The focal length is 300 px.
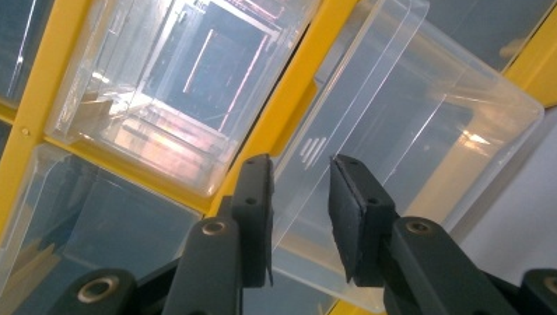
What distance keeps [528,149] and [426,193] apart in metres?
0.067

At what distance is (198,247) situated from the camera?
0.195ft

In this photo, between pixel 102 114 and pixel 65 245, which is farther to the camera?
pixel 65 245

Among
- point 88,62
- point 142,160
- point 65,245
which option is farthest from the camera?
point 65,245

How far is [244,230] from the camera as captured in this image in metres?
0.072

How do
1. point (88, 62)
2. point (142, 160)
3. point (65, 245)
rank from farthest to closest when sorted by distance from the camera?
point (65, 245), point (142, 160), point (88, 62)

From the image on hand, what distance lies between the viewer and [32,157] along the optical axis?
0.131 meters

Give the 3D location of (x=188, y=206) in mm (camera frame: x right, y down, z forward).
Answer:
(-46, 25, 153)

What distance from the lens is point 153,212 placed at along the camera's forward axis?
226 millimetres

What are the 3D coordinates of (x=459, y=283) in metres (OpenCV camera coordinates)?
(0.029, 0.020, 0.049)

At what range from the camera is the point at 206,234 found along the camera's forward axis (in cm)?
6.3

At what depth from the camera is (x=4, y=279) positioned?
0.478ft

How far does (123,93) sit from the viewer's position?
0.153 metres

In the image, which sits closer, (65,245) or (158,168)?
(158,168)

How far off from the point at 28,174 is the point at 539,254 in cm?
21.9

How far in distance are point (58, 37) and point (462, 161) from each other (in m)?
0.165

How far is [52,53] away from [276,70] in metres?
0.094

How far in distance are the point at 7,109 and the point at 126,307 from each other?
0.132 metres

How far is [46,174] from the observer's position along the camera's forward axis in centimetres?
13.4

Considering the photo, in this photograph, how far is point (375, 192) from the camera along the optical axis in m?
0.077

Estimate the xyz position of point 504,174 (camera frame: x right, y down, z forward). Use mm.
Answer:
(112, 8, 152)

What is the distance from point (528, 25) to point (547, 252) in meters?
0.103

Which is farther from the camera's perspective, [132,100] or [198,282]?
[132,100]
